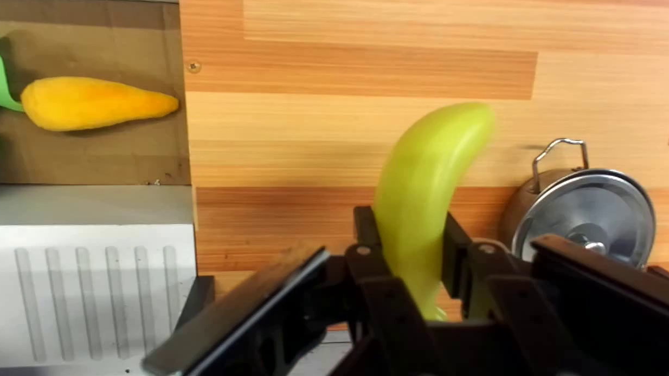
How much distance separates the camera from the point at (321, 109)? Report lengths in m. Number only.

0.25

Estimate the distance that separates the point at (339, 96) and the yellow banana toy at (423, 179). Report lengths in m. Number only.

0.12

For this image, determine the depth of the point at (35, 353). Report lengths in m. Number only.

0.28

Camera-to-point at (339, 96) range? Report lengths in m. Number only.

0.25

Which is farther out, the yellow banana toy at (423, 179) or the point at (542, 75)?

point at (542, 75)

